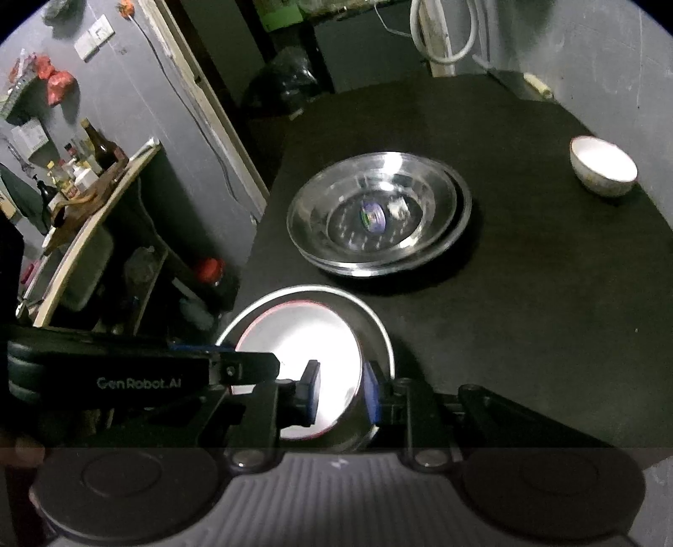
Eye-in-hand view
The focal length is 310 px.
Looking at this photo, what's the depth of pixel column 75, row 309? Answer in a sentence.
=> Relative to the camera, pixel column 75, row 309 sits at a depth of 0.691m.
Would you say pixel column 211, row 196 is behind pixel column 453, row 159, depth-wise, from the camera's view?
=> Yes.
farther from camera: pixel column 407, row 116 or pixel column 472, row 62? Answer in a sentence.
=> Between pixel column 407, row 116 and pixel column 472, row 62, the more distant from the lens is pixel column 472, row 62.
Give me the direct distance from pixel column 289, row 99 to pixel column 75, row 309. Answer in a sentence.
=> Pixel column 75, row 309 lies at a distance from pixel column 289, row 99 of about 1.519m.
